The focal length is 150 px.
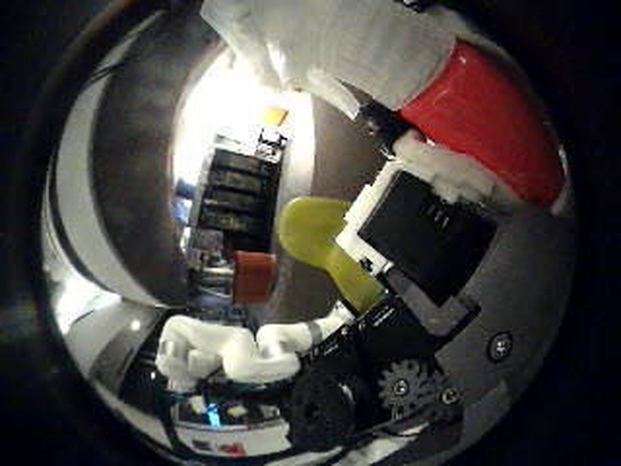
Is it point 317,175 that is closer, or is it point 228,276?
point 317,175

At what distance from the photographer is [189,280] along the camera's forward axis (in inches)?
150.02

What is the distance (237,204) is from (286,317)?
271.1 centimetres

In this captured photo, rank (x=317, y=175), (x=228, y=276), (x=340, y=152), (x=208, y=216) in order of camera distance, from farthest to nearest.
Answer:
1. (x=228, y=276)
2. (x=208, y=216)
3. (x=317, y=175)
4. (x=340, y=152)

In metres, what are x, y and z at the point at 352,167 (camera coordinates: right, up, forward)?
(0.509, 0.751, 1.661)

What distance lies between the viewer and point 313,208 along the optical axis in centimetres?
83.7

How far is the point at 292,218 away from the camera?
0.847 meters

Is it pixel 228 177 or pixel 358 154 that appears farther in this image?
pixel 228 177

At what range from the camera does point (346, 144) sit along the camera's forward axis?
1.800m

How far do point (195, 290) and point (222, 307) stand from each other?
108.9 cm

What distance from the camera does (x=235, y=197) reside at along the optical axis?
325.6 cm

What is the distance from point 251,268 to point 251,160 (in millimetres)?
2570

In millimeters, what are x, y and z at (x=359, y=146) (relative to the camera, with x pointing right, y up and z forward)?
(606, 1014, 1586)

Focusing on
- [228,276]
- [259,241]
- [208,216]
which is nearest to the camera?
[208,216]

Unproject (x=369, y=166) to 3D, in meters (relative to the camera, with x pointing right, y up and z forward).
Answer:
(0.640, 0.689, 1.439)

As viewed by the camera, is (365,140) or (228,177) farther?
(228,177)

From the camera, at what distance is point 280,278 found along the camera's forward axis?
9.566 ft

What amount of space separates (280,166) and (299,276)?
2.878 m

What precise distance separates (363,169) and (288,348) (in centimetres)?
167.3

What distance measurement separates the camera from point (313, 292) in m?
1.956

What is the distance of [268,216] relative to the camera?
11.683 feet

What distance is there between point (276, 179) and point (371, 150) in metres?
2.620

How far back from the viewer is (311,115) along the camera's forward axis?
290.1 centimetres
